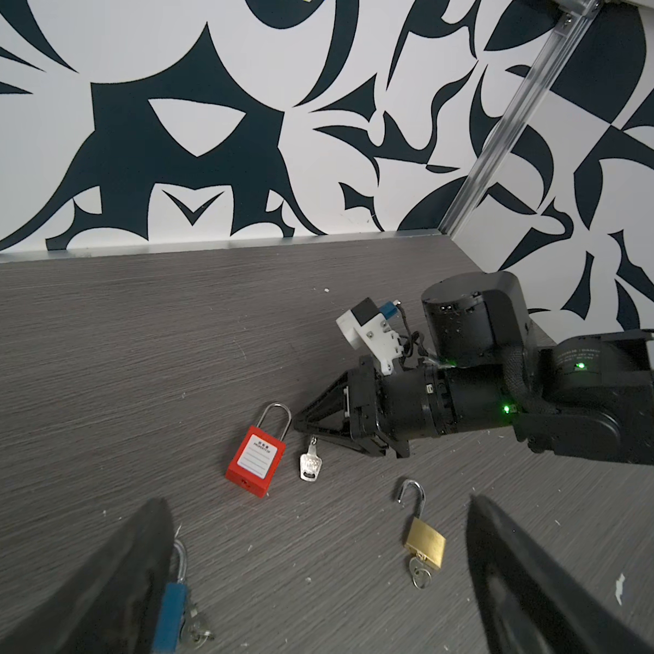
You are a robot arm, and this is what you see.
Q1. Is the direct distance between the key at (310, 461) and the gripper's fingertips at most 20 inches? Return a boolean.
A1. true

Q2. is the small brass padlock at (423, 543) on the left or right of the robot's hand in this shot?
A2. right

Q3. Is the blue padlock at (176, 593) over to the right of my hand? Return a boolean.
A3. false

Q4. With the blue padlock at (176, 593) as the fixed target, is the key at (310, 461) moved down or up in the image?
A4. down

